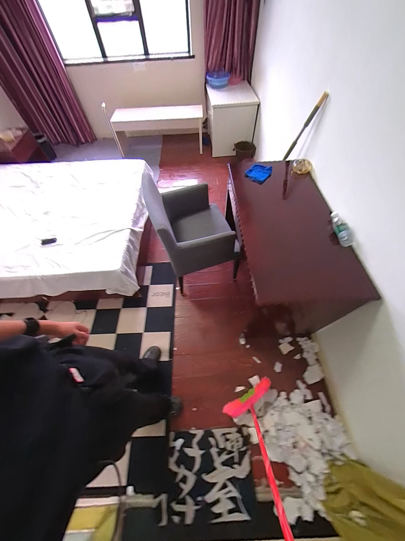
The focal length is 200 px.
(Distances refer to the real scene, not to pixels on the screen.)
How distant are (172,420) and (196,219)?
1417 millimetres

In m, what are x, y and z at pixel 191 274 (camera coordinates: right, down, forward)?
(-0.104, 0.039, 1.858)

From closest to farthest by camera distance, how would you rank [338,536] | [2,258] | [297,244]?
[338,536] < [2,258] < [297,244]

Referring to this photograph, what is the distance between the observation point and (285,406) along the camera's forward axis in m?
1.29

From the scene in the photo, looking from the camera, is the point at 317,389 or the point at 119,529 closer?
the point at 119,529

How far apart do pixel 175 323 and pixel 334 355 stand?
122.1 centimetres

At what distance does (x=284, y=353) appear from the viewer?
1467mm

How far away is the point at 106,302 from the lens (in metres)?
1.69

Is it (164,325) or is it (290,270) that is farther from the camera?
(290,270)

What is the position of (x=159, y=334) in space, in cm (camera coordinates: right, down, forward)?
(-34.5, 50.9, 155.7)

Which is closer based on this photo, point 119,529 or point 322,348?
point 119,529

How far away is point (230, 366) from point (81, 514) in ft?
3.60

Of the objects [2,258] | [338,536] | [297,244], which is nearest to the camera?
[338,536]

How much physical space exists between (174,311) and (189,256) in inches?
23.75

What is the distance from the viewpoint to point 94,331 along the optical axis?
5.096 ft

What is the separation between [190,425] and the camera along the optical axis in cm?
125.5

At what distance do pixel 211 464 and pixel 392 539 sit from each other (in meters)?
0.85

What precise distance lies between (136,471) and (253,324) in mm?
1390

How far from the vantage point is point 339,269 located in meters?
1.69

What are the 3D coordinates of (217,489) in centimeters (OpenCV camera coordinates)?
(8.6, 124.2, 110.8)

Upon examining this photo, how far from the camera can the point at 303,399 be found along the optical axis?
1309 millimetres

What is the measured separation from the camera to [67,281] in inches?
56.29

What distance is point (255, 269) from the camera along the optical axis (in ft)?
7.18
